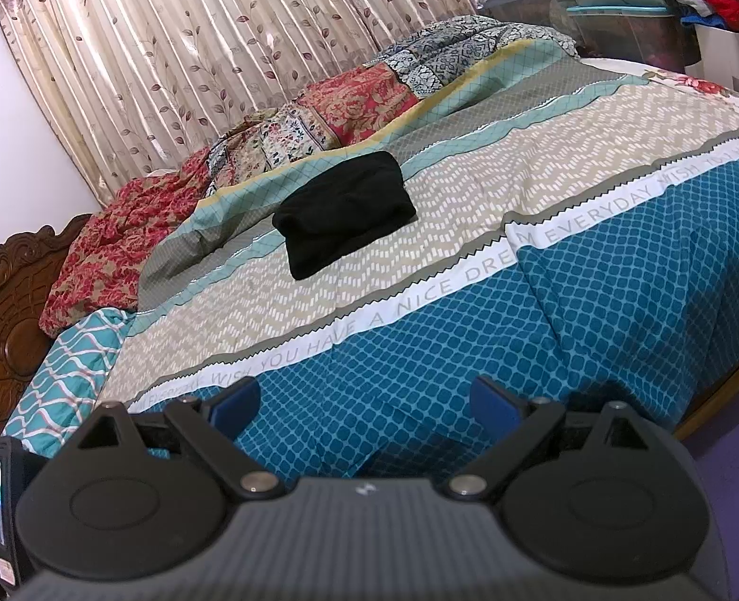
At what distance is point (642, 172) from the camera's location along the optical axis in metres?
0.276

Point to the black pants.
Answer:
(345, 212)

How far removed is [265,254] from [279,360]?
321 millimetres

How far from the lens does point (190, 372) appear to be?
45.1 cm

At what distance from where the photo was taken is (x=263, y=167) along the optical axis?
784 mm

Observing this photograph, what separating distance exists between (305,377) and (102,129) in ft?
5.237

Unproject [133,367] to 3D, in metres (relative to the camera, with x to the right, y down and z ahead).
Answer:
(-0.476, 0.138, 0.591)

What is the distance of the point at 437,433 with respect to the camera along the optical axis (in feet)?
0.766

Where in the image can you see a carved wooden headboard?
[16, 295]

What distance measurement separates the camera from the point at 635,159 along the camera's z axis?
0.970 feet

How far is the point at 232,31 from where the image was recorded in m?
1.003

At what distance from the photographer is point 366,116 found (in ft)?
2.422

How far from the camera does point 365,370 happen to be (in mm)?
303

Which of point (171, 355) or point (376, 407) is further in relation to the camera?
point (171, 355)

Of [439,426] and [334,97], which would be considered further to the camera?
[334,97]

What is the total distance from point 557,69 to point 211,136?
127.5cm

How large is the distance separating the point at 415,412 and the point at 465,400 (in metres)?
0.037

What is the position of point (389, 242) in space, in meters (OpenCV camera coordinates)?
(0.026, -0.076, 0.458)

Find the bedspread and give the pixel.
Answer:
(536, 334)

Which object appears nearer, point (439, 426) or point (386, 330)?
point (439, 426)
